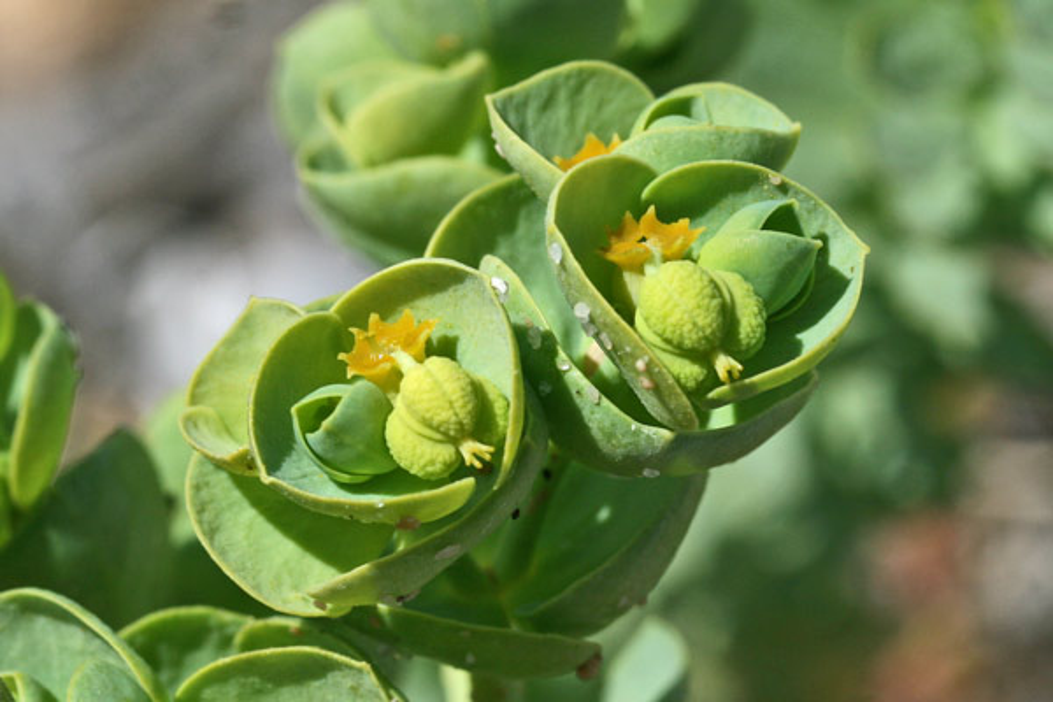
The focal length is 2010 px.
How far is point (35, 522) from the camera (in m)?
0.098
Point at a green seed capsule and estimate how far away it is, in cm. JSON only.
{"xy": [701, 322], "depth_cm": 7.7}
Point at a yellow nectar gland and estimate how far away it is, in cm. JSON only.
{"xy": [648, 241], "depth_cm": 8.0}
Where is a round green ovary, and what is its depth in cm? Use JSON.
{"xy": [443, 420], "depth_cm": 7.7}
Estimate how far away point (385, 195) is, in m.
0.101
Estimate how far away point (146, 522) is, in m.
0.100
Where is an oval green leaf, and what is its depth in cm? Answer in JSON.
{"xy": [474, 643], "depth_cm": 8.6}
